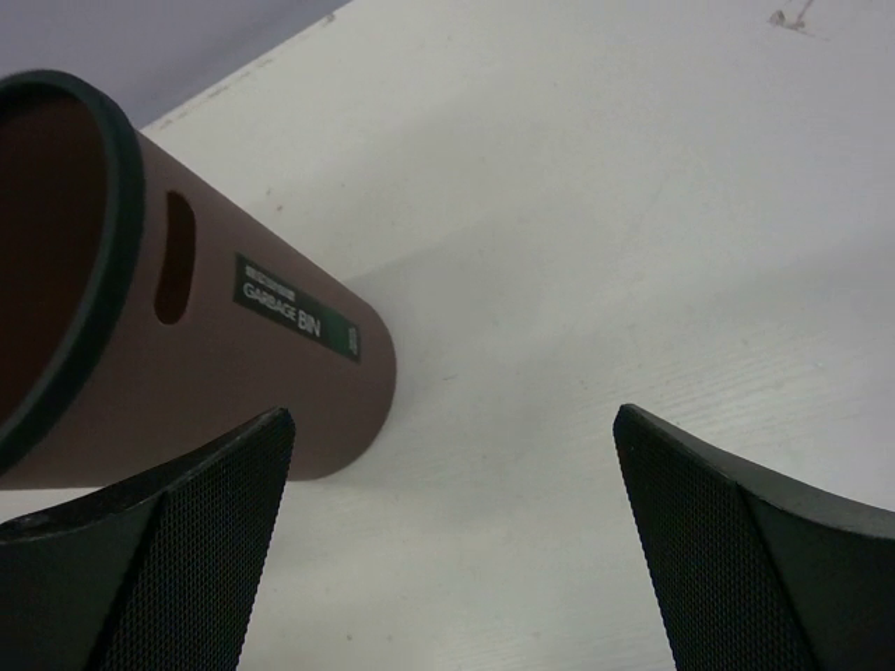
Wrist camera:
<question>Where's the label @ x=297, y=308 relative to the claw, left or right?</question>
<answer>left</answer>
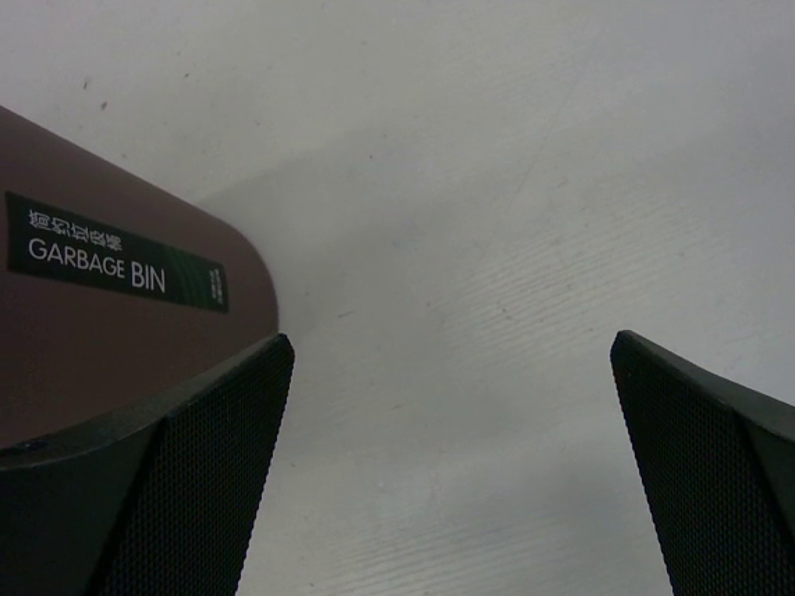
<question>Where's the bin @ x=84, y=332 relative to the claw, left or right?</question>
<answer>left</answer>
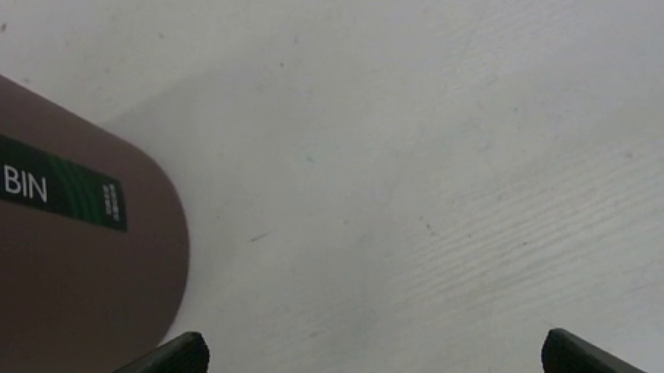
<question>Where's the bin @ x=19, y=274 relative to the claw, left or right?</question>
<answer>left</answer>
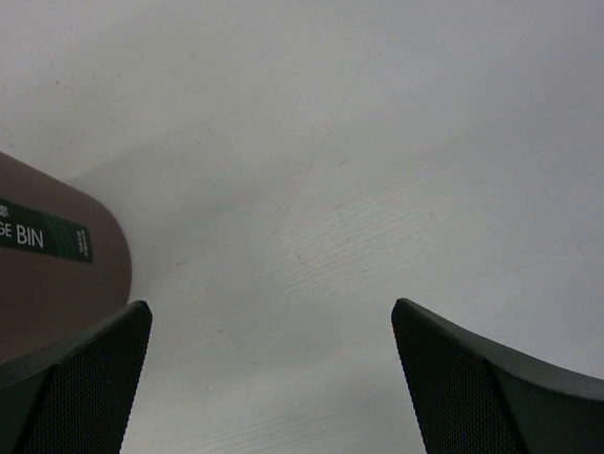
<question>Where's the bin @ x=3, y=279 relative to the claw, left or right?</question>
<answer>left</answer>
